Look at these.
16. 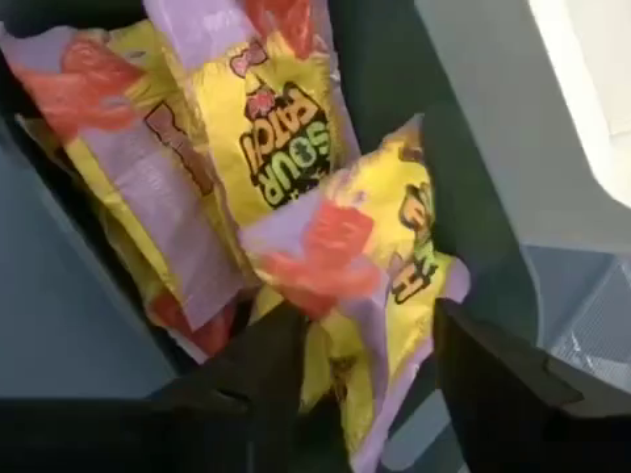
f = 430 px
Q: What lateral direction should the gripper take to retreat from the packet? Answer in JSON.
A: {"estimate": "right"}
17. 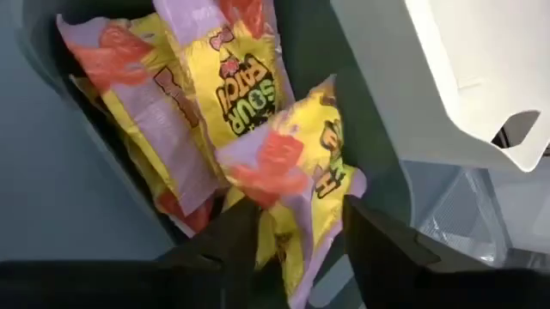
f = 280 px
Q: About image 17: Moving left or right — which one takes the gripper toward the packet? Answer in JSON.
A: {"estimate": "left"}
